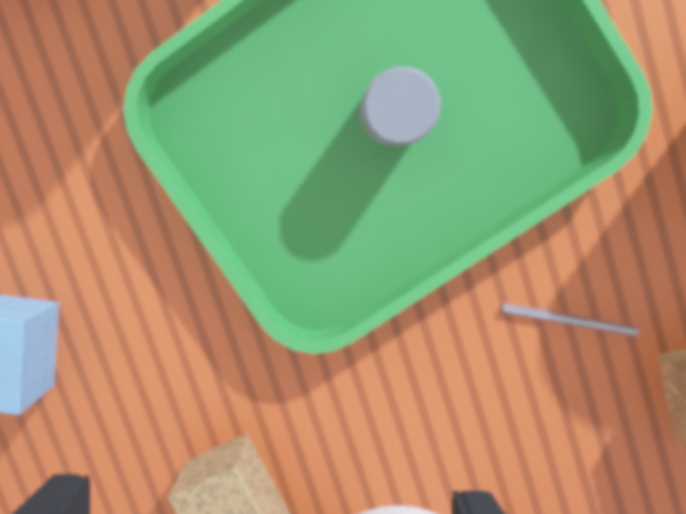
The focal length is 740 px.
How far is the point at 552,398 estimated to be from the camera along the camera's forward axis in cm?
35.3

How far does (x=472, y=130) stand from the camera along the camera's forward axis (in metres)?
0.333

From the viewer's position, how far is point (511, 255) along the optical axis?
1.127ft

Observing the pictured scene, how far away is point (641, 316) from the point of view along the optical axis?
348 mm

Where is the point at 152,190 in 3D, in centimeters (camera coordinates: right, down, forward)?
(-8.8, -3.1, 33.7)

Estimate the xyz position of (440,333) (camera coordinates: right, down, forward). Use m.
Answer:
(0.045, 0.036, 0.348)

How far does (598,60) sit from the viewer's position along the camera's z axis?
1.075 feet

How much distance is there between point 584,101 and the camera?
0.331 metres

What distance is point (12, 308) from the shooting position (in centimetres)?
32.3

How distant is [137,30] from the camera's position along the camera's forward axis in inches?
12.90
